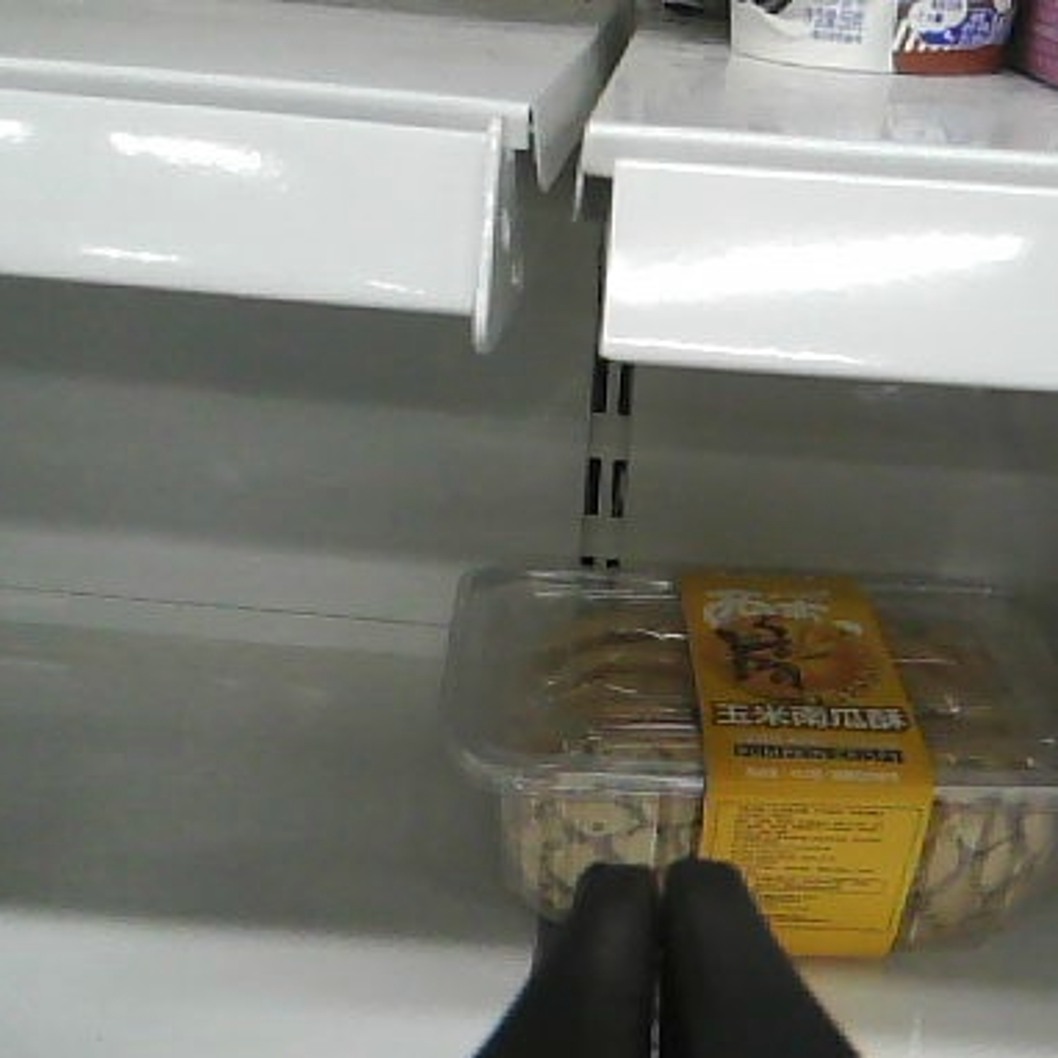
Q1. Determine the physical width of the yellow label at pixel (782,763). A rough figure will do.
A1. 0.07 m

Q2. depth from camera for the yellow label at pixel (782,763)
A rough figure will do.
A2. 0.44 m

